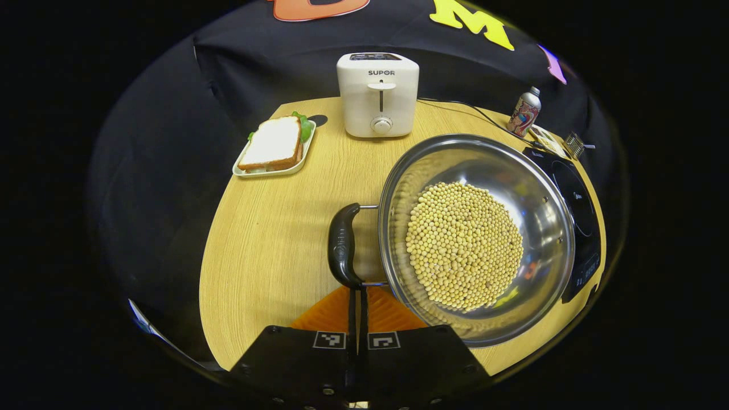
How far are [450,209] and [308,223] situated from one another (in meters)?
0.188

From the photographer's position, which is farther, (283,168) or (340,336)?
(283,168)

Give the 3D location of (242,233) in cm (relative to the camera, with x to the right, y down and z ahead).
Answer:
(-17.5, 4.3, 22.1)

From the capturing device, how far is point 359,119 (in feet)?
0.857

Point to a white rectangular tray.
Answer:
[289, 171]

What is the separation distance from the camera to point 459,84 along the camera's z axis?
405 millimetres

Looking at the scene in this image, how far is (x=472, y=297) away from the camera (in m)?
0.160

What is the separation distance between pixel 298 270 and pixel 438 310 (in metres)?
0.166

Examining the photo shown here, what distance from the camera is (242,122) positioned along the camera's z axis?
1.546 feet

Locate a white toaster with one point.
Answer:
(378,94)

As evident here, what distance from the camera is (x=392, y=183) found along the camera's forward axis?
0.168m

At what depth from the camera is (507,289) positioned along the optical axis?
156mm

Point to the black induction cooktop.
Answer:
(575, 216)

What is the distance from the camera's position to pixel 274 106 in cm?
46.0

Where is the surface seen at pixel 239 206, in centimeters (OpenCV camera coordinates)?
(-19.9, -0.3, 24.6)

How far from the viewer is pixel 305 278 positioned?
19.0cm

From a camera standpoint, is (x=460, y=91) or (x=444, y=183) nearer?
(x=444, y=183)

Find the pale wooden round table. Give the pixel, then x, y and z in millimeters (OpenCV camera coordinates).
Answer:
(267, 250), at (-123, 63, 208)

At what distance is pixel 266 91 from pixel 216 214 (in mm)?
463

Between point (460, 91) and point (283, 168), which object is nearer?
point (283, 168)

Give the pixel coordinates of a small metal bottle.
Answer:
[524, 111]

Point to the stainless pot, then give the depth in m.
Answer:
(477, 239), 0.198 m

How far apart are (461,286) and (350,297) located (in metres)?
0.136
